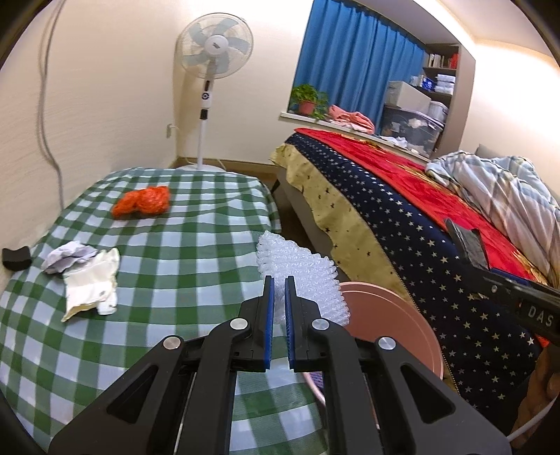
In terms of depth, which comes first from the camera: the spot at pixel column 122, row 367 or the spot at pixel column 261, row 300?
The spot at pixel column 261, row 300 is nearer.
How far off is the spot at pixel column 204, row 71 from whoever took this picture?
It's about 37.3 inches away.
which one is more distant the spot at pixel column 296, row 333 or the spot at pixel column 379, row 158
The spot at pixel column 379, row 158 is the more distant one.
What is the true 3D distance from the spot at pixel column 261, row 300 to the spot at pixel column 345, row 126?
About 70.3 inches.
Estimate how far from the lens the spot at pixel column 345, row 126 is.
It's 61.5 inches away.
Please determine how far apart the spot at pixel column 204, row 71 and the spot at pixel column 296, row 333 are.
Just about 53.8 inches.
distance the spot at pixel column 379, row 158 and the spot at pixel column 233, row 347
It comes to 32.1 inches.
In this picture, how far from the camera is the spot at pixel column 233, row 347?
Roughly 2.7 inches.
